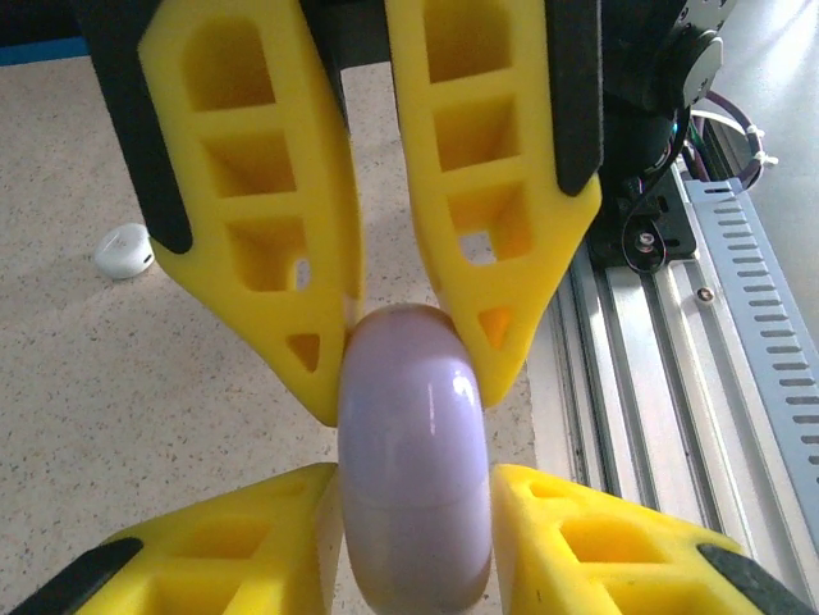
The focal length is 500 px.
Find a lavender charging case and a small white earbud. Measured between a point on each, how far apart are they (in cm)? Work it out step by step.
Lavender charging case: at (413, 461), depth ≈ 6.3 cm
Small white earbud: at (123, 250), depth ≈ 39.5 cm
Difference across the image ≈ 23.8 cm
Depth difference = 39.5 - 6.3 = 33.2 cm
Distance = sqrt(difference across the image^2 + depth difference^2) = sqrt(23.8^2 + 33.2^2) = 40.8 cm
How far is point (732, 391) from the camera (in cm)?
29.2
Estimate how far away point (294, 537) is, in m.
0.063
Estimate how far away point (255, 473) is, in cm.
30.6
